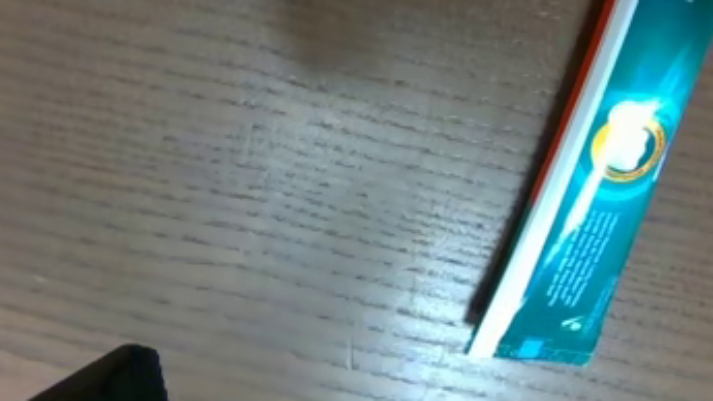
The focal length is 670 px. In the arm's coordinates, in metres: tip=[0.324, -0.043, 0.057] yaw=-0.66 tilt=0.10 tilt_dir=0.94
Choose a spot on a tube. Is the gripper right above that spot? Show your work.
Tube: pixel (625, 118)
Spot straight below the gripper: (430, 181)
Gap right in the picture ≈ 0.039 m
Gap up in the picture ≈ 0.024 m
Picture right, in the arm's axes = (cos(yaw), sin(yaw)) = (cos(-0.66), sin(-0.66)) = (0.790, -0.613)
Picture up, in the arm's axes = (-sin(yaw), cos(yaw)) = (0.613, 0.790)
Move = gap right · picture right + gap up · picture up = 0.039 · (0.790, -0.613) + 0.024 · (0.613, 0.790) = (0.046, -0.005) m
New position = tip + move = (0.324, -0.043) + (0.046, -0.005) = (0.370, -0.048) m
Distance to move = √(0.046² + (-0.005)²) = 0.046 m
Lined up (within 0.02 m)? 0.046 ≥ 0.02, so no
